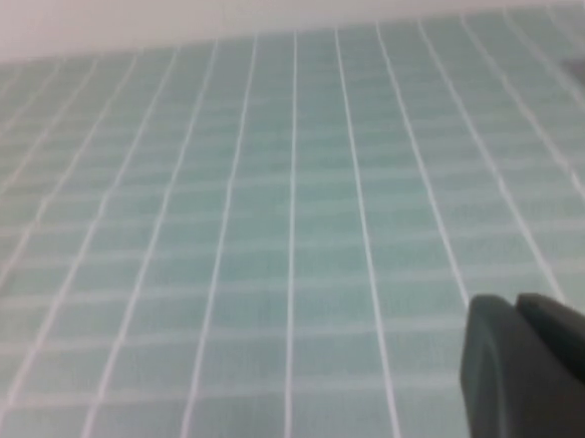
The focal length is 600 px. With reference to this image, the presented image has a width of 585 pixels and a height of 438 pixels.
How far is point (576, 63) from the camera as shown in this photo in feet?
1.912

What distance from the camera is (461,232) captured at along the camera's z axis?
38.9cm

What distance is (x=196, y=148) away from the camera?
51.9 cm

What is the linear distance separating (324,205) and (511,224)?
123mm

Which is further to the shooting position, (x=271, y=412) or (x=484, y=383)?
(x=271, y=412)

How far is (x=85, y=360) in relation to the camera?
32.5 centimetres

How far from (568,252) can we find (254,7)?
1.588 feet

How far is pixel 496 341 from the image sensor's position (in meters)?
0.098

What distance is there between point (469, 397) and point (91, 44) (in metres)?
0.727

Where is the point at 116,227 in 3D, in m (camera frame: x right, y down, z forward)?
(-0.126, 0.006, 0.430)

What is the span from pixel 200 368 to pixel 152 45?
53.0 centimetres

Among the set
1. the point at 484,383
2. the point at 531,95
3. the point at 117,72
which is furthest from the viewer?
the point at 117,72

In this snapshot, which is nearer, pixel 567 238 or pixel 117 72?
pixel 567 238

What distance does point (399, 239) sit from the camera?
38.8cm

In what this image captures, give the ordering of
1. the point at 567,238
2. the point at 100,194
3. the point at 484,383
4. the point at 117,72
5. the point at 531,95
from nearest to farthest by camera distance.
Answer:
the point at 484,383 < the point at 567,238 < the point at 100,194 < the point at 531,95 < the point at 117,72

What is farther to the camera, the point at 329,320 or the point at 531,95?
the point at 531,95

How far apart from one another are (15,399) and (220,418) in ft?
0.358

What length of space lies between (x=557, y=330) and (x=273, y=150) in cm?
42.3

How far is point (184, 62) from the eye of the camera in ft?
2.297

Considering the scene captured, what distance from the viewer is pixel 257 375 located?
30.6 cm

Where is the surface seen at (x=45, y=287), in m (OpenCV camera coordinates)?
(-0.157, 0.043, 0.381)

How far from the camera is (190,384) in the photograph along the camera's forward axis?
30.4 centimetres

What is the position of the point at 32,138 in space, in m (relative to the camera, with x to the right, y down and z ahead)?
(-0.245, -0.076, 0.566)
